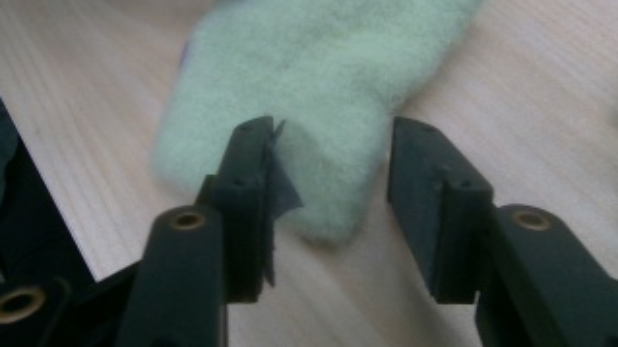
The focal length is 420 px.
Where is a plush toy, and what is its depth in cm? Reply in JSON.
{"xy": [316, 49], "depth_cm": 9.6}
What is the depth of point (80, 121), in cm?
13.8
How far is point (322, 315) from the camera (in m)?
0.105
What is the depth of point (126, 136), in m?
0.133
